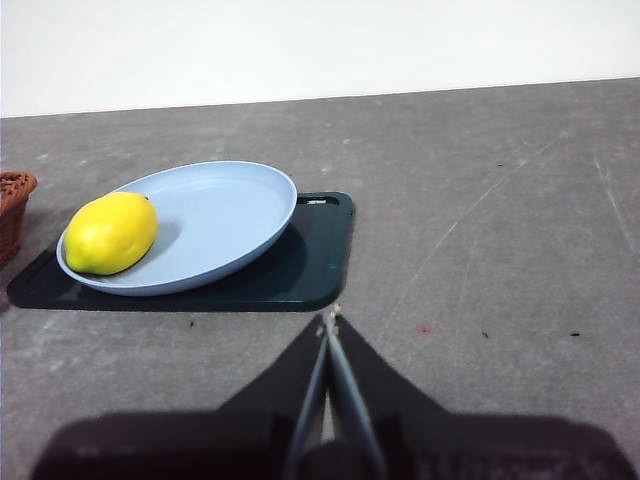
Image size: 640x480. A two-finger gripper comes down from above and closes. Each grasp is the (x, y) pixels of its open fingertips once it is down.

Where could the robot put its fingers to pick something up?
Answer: [[50, 253], [165, 219]]

